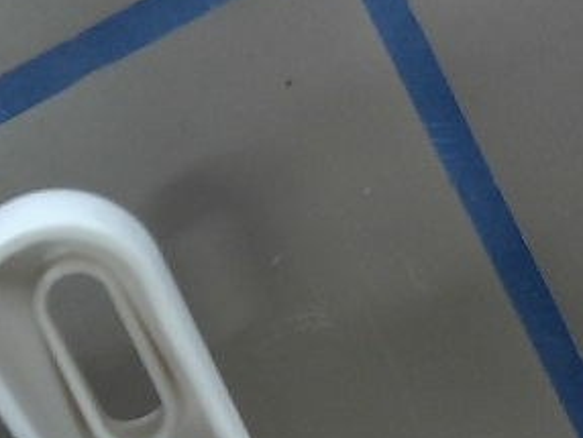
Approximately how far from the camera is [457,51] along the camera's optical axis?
23.3cm

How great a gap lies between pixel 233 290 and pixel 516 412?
0.261 feet

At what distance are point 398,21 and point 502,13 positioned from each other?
0.083ft

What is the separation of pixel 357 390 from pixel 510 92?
0.269ft

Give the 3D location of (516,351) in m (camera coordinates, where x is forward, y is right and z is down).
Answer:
(0.245, 0.056, 0.033)

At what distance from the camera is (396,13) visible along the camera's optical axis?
229mm

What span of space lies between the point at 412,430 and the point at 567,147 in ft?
0.263

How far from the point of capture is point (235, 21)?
0.224m

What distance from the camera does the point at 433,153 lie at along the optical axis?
0.772ft

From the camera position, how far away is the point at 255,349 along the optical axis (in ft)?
0.772

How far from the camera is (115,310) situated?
229 mm

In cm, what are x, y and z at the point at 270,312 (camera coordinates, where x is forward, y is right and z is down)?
(23.5, -0.5, 2.3)

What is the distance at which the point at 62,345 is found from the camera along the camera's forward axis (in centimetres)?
22.8

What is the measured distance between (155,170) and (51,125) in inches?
1.05

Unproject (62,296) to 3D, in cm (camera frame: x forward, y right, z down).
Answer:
(22.7, -5.5, 1.9)

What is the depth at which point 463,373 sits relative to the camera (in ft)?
0.801

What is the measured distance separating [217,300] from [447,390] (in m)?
0.063

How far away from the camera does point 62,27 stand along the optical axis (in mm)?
218
